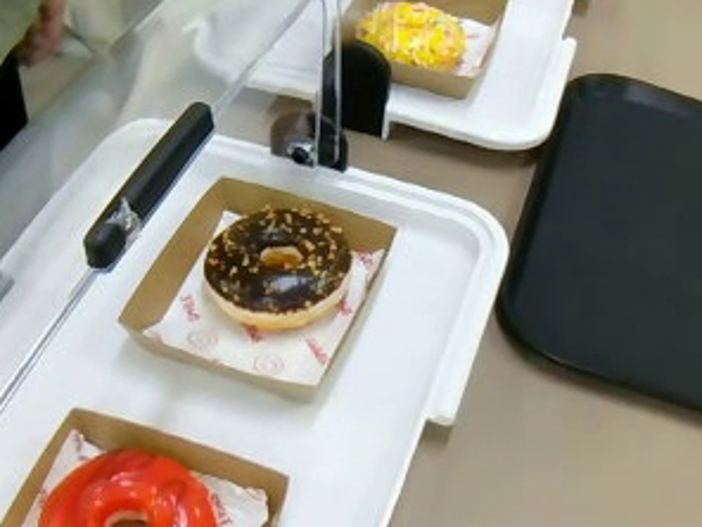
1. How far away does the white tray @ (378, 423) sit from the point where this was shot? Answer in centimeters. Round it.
50 cm
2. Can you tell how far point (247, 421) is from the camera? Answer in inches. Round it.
19 in
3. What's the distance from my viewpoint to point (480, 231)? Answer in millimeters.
586 mm
